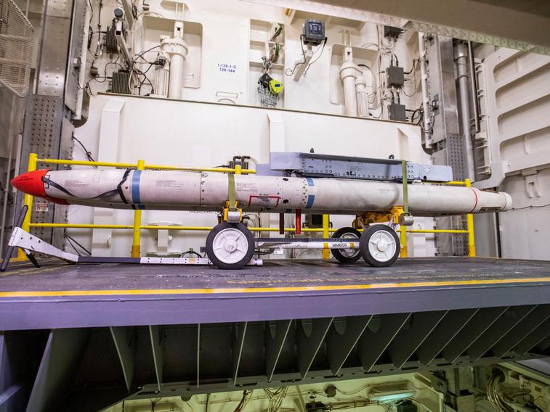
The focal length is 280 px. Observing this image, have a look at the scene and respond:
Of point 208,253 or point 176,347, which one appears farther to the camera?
point 208,253

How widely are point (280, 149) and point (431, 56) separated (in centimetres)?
397

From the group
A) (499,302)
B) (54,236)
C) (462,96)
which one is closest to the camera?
(499,302)

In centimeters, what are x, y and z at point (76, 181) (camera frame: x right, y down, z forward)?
(-179, -22, 242)

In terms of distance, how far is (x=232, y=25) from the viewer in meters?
5.72

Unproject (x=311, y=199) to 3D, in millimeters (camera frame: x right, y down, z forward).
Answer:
(361, -62, 2801)

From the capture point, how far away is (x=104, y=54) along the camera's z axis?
5193 mm

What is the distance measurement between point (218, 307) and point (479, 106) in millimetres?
6374

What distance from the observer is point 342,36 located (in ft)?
21.5

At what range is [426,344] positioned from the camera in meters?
2.18

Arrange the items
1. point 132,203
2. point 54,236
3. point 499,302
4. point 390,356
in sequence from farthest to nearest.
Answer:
point 54,236, point 132,203, point 390,356, point 499,302

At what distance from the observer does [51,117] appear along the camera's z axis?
12.3 feet

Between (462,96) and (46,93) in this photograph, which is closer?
(46,93)

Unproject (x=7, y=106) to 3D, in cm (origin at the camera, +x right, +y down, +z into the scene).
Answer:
(-435, -161, 433)

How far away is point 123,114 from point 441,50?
242 inches

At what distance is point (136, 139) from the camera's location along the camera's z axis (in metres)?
4.28

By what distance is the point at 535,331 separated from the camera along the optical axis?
2384 mm

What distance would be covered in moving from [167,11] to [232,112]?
9.35 feet

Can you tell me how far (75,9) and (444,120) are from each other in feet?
21.6

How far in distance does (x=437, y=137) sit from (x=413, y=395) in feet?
15.0

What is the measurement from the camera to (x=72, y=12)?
401 centimetres

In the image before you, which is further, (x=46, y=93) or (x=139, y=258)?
(x=46, y=93)

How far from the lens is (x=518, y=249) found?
15.8 feet
